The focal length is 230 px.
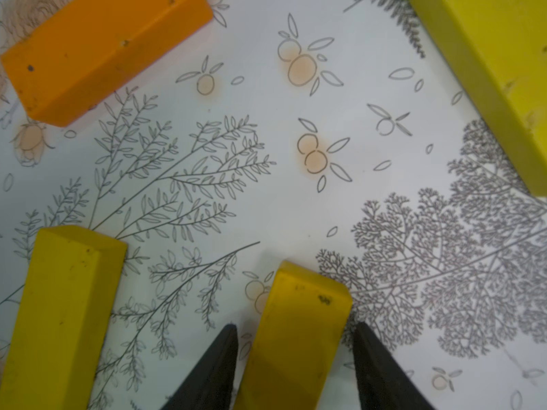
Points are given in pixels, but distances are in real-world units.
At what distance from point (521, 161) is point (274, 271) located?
10.3cm

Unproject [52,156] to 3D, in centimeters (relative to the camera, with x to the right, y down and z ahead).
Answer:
(-10.5, -2.2, 11.9)

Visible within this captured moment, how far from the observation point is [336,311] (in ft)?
0.27

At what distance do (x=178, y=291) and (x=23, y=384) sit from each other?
6.9 cm

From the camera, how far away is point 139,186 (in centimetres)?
11.1

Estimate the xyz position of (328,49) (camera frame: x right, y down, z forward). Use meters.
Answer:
(0.024, -0.061, 0.095)

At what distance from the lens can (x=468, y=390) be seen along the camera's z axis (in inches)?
3.44

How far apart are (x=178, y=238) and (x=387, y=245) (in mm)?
91

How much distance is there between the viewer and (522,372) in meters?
0.08

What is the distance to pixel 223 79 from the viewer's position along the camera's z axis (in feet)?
0.34

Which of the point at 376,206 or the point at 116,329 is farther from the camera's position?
the point at 116,329

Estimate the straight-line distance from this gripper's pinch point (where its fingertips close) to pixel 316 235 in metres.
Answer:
0.04

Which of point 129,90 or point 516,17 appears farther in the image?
point 129,90

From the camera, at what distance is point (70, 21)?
0.336 ft

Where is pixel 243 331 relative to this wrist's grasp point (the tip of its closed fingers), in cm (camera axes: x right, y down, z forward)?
(-2.1, 0.2, 0.8)

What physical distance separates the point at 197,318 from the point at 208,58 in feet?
0.36

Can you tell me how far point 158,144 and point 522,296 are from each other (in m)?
0.16

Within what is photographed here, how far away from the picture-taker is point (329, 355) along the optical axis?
0.272 feet

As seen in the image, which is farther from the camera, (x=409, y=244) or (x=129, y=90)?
(x=129, y=90)

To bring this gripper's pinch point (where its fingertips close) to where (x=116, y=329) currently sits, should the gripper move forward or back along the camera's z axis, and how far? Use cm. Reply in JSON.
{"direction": "forward", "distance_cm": 1.8}

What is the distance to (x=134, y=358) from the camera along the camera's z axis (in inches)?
4.41

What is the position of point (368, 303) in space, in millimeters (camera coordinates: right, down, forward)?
(40, 38, 94)

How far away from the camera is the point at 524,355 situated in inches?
3.28

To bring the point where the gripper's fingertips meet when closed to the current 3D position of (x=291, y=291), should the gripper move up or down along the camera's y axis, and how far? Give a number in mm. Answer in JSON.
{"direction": "up", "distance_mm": 20}

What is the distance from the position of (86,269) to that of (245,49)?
108mm
